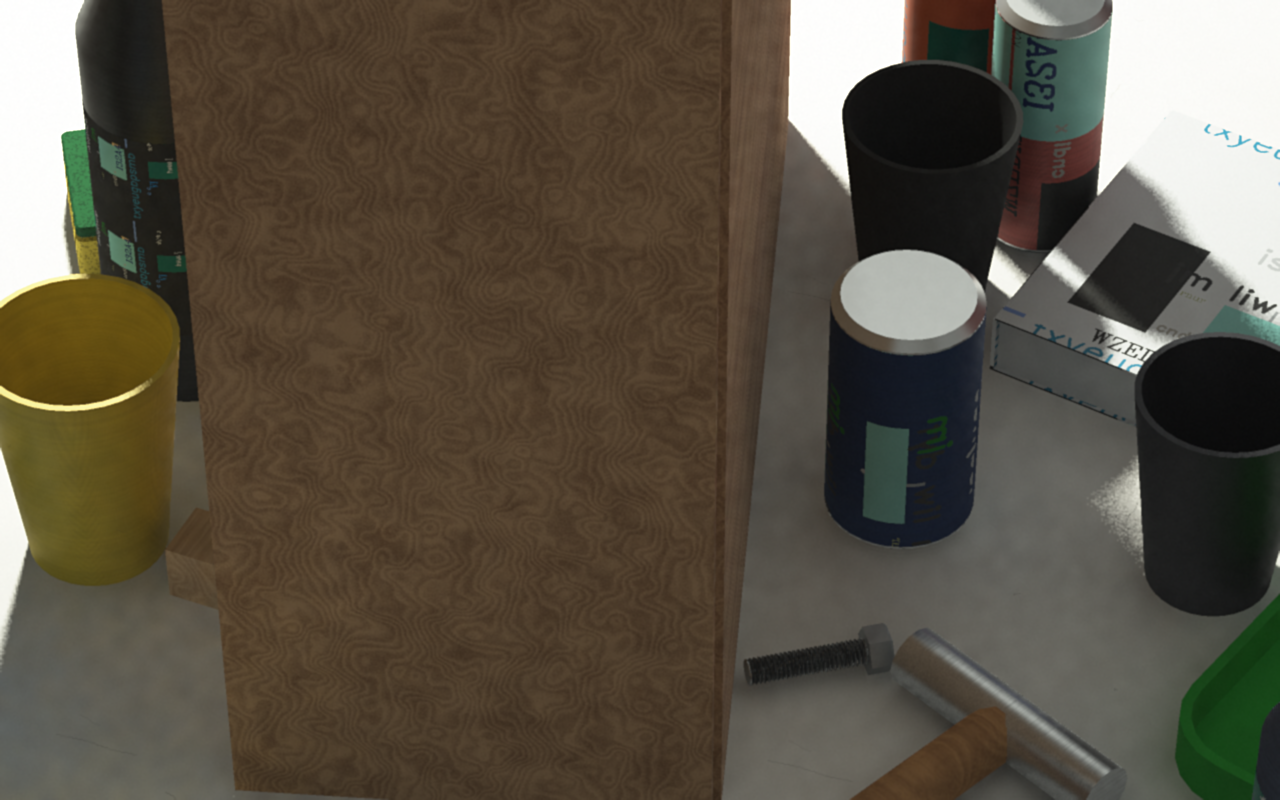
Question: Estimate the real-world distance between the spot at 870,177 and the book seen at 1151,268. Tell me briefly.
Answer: Around 14 centimeters, point to point.

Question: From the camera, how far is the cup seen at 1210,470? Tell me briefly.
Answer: 187 centimeters from the camera.

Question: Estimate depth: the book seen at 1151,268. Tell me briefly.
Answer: The depth is 206 centimeters.

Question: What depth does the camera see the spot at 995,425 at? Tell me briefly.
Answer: The spot at 995,425 sits about 203 centimeters away.

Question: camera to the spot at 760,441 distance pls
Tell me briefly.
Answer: 202 centimeters.

